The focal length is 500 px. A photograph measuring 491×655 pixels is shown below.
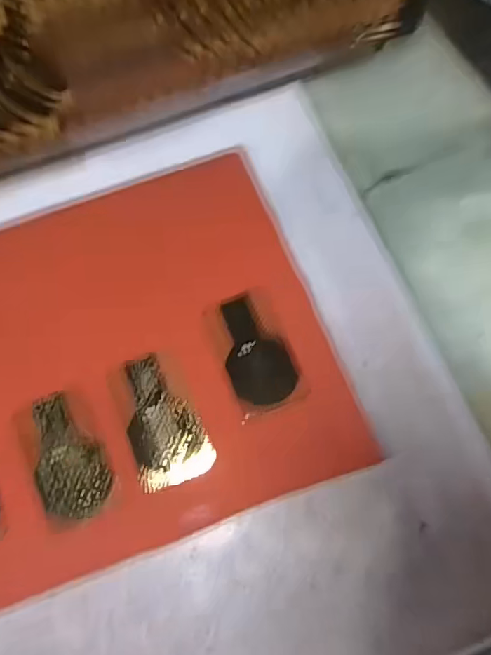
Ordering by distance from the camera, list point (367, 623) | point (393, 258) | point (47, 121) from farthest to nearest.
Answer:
point (393, 258)
point (47, 121)
point (367, 623)

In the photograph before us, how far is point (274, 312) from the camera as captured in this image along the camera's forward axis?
36.3cm

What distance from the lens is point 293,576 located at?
31.7 cm

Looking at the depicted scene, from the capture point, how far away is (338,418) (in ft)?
1.12

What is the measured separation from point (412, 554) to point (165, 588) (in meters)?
0.16

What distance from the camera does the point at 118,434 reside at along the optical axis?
0.34m

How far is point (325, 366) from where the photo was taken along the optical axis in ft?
1.15

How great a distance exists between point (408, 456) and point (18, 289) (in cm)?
30.7

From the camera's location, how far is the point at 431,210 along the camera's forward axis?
399 mm

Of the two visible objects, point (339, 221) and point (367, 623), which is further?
point (339, 221)

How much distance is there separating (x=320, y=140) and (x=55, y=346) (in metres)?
0.27

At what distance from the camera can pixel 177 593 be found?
31.5 cm

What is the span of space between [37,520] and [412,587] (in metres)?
0.24

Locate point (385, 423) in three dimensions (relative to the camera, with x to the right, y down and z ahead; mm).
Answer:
(97, 67, 345)

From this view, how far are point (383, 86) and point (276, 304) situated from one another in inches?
9.17

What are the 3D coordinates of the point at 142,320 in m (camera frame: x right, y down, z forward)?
(-0.077, -0.005, 0.370)

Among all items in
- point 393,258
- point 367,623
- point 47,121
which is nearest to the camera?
point 367,623

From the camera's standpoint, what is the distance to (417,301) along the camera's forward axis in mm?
372

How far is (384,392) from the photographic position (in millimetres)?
352

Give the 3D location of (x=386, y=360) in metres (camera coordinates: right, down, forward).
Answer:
(0.102, 0.024, 0.358)

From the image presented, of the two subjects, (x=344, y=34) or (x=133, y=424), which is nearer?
(x=133, y=424)

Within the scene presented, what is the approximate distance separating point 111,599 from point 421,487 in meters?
0.21

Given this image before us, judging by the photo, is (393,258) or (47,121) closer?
(47,121)
